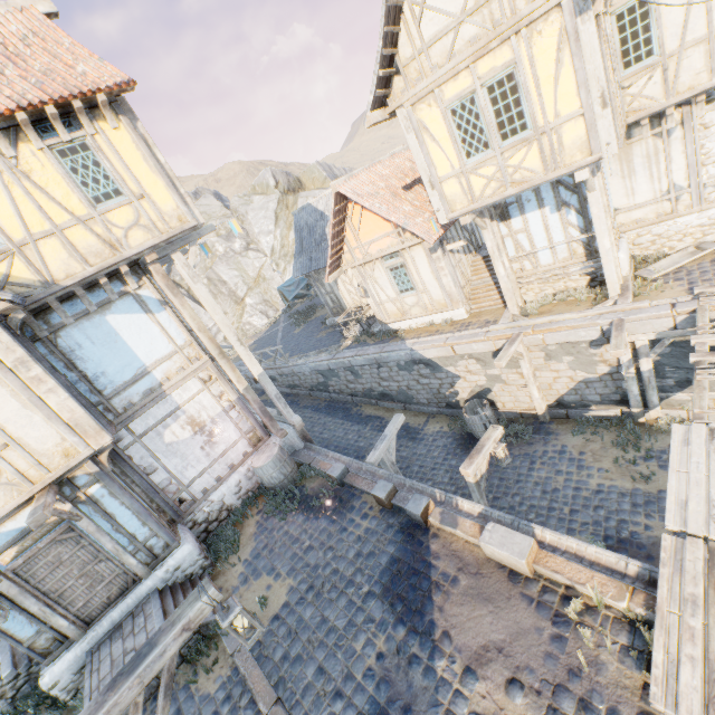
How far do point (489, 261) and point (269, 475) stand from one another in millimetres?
11043

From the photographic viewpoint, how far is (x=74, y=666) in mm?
7207

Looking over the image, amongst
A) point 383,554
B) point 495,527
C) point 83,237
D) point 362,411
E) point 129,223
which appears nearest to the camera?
point 495,527

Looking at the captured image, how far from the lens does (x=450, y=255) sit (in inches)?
519

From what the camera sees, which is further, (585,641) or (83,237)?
(83,237)

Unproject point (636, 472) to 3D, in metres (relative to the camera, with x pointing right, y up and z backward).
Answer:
(7.04, -2.89, -9.03)

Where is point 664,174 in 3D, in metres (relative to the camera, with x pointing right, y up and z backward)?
(8.45, 5.03, -9.85)

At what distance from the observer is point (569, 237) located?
1050 cm

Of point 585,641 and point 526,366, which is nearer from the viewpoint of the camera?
point 585,641

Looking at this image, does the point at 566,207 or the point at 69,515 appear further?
the point at 566,207

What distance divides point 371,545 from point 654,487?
7120 mm

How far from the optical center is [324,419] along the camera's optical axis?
1702 cm

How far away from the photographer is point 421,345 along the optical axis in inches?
516

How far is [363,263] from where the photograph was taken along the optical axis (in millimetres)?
14359

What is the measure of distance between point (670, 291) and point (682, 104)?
15.1ft

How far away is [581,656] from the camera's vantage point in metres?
4.24

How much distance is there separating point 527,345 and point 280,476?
8.12m

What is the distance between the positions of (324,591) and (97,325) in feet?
24.8

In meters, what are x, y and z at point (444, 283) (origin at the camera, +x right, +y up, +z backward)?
(3.23, 2.77, -13.33)

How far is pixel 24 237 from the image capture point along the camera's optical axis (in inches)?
275

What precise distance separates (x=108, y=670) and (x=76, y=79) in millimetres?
11638

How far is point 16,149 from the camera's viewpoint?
22.6 ft

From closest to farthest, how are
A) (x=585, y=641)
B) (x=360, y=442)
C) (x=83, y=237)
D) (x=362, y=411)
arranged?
1. (x=585, y=641)
2. (x=83, y=237)
3. (x=360, y=442)
4. (x=362, y=411)
